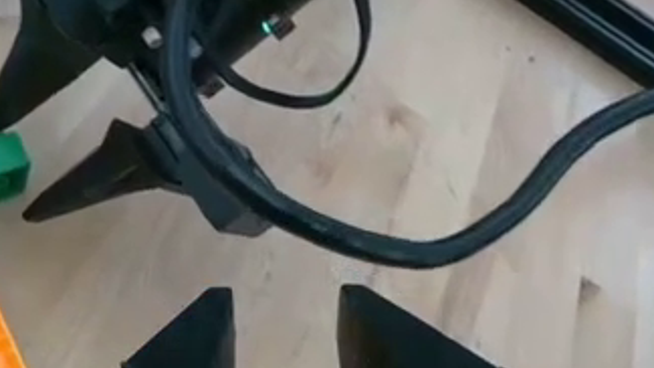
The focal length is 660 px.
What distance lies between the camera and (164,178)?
0.246 m

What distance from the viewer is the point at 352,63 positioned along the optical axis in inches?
18.74

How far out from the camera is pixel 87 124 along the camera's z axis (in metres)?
0.349

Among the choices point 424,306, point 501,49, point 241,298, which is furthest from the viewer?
point 501,49

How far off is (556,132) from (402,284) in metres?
0.222

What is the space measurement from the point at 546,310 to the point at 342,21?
244 millimetres

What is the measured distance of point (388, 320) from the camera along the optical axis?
0.091m

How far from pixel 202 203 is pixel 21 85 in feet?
0.364

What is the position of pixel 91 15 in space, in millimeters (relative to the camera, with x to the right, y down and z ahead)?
(-81, -58, 215)

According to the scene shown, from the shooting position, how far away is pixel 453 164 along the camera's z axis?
0.473m

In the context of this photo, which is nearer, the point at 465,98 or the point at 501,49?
the point at 465,98

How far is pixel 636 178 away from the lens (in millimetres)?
567

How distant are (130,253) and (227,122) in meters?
0.110

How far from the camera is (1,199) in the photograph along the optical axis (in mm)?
302

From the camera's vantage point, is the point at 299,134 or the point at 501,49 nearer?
the point at 299,134

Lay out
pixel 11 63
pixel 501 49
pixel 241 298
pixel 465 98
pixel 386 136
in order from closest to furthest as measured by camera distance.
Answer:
pixel 11 63 → pixel 241 298 → pixel 386 136 → pixel 465 98 → pixel 501 49

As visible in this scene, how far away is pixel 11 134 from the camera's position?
0.292 metres

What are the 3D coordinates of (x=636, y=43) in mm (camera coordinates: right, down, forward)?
(280, -129, 651)

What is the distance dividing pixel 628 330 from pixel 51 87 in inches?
15.82

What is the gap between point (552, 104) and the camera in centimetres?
56.6

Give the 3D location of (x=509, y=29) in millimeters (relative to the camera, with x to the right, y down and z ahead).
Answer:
(153, -133, 594)

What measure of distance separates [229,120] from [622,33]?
0.423 metres

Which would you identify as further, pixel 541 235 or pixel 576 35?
pixel 576 35
